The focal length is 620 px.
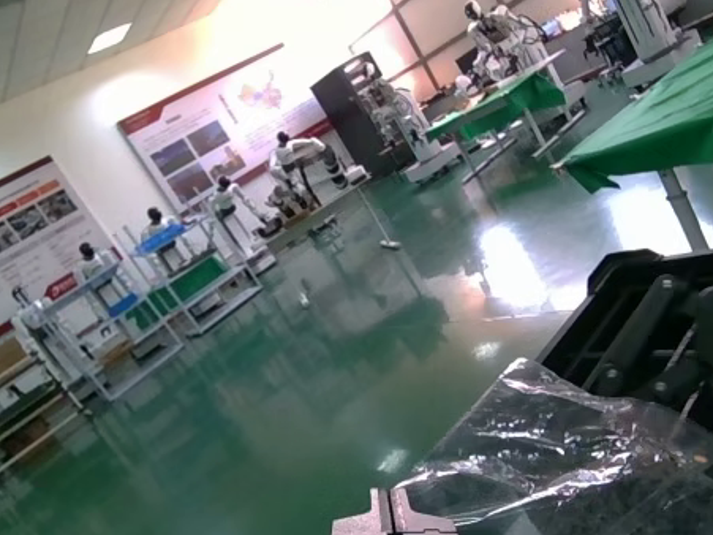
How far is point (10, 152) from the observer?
6.544m

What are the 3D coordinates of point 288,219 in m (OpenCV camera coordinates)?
(-0.762, -0.537, 7.008)

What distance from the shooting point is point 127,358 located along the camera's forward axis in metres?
6.073

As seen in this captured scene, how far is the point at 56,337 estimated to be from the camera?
5659mm

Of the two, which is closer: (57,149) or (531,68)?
(531,68)

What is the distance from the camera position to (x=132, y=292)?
19.452 ft

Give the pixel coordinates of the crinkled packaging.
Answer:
[607,493]

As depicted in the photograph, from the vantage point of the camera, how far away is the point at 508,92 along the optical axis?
488.7 cm

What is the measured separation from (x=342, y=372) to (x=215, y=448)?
832mm

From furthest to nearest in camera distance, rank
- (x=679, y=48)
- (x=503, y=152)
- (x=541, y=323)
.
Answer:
(x=503, y=152), (x=679, y=48), (x=541, y=323)

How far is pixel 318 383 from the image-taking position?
11.718 ft

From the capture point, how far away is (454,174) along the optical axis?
6346 mm

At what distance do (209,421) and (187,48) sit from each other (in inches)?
204.44

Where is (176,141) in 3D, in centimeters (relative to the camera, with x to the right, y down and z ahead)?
(-210.1, -146.3, 729.3)

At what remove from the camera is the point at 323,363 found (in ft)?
12.455

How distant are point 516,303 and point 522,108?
7.982 ft

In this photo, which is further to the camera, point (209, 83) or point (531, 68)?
point (209, 83)

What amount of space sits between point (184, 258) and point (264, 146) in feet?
6.838
